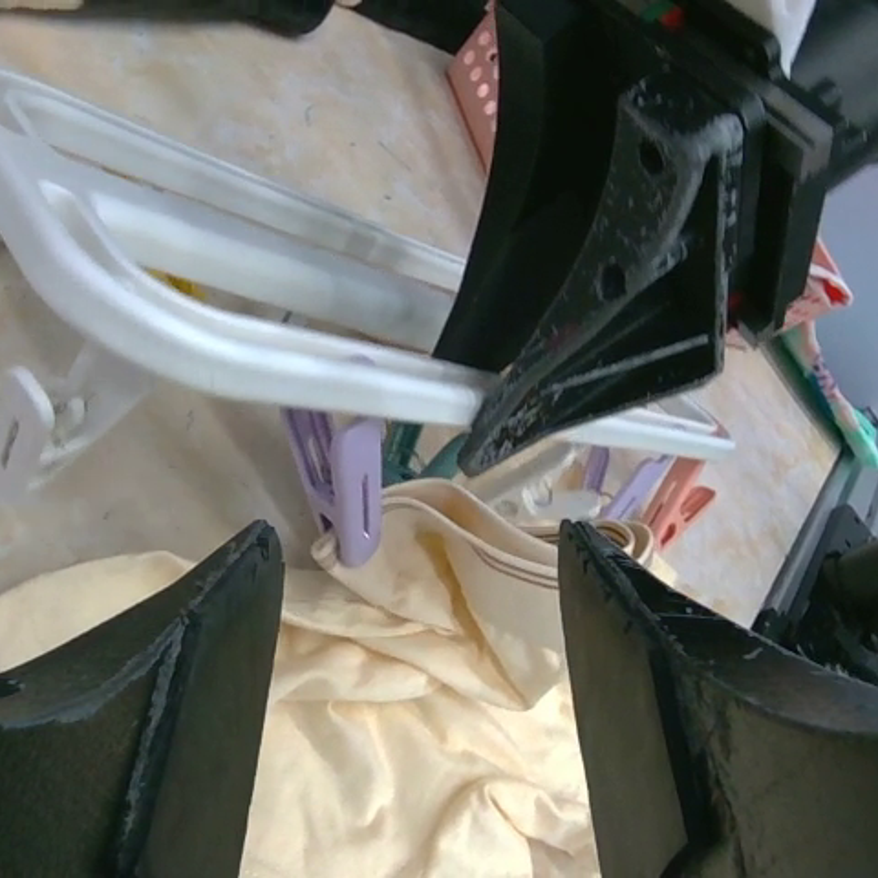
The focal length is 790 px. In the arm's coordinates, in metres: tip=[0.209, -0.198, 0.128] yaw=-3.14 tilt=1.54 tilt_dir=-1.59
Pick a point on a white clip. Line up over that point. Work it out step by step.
White clip: at (48, 421)
Going straight down, the gripper lands at: (189, 714)
Offset right in the picture ≈ -0.064 m
Offset up in the picture ≈ 0.043 m
Picture right, in the arm's axes = (cos(yaw), sin(yaw)) = (cos(-3.14), sin(-3.14)) = (-1.000, -0.002)
Picture up, in the arm's axes = (-sin(yaw), cos(yaw)) = (0.002, -1.000)
Move = offset right × picture right + offset up × picture up = -0.064 × (-1.000, -0.002) + 0.043 × (0.002, -1.000) = (0.064, -0.043) m
Target = tip + move = (0.209, -0.198) + (0.064, -0.043) = (0.273, -0.241) m
Distance to move = √(0.064² + (-0.043)²) = 0.077 m
Already lined up (within 0.02 m)? 0.077 ≥ 0.02, so no
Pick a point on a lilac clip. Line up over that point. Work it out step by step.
Lilac clip: at (339, 456)
Going straight down, the gripper lands at: (189, 714)
Offset right in the picture ≈ 0.003 m
Offset up in the picture ≈ 0.047 m
Picture right, in the arm's axes = (cos(yaw), sin(yaw)) = (cos(-3.14), sin(-3.14)) = (-1.000, -0.002)
Picture up, in the arm's axes = (-sin(yaw), cos(yaw)) = (0.002, -1.000)
Move = offset right × picture right + offset up × picture up = 0.003 × (-1.000, -0.002) + 0.047 × (0.002, -1.000) = (-0.003, -0.047) m
Target = tip + move = (0.209, -0.198) + (-0.003, -0.047) = (0.206, -0.245) m
Distance to move = √((-0.003)² + (-0.047)²) = 0.047 m
Already lined up (within 0.02 m)? 0.047 ≥ 0.02, so no
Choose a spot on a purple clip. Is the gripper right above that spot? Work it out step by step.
Purple clip: at (635, 492)
Going straight down, the gripper lands at: (189, 714)
Offset right in the picture ≈ 0.180 m
Offset up in the picture ≈ 0.129 m
Picture right, in the arm's axes = (cos(yaw), sin(yaw)) = (cos(-3.14), sin(-3.14)) = (-1.000, -0.002)
Picture up, in the arm's axes = (-sin(yaw), cos(yaw)) = (0.002, -1.000)
Move = offset right × picture right + offset up × picture up = 0.180 × (-1.000, -0.002) + 0.129 × (0.002, -1.000) = (-0.180, -0.129) m
Target = tip + move = (0.209, -0.198) + (-0.180, -0.129) = (0.029, -0.327) m
Distance to move = √((-0.180)² + (-0.129)²) = 0.221 m
Lined up (within 0.02 m)? 0.221 ≥ 0.02, so no
